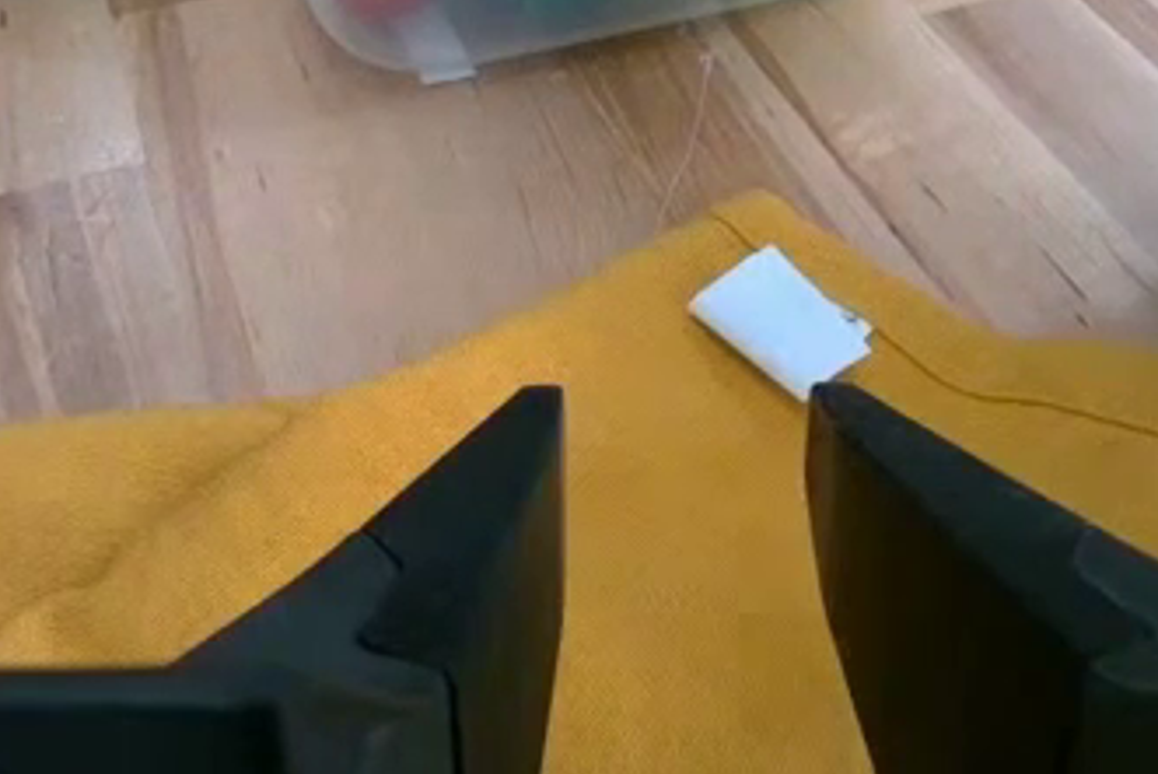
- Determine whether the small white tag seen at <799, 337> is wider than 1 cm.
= Yes
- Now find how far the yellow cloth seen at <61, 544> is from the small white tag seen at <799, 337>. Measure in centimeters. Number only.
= 11.3
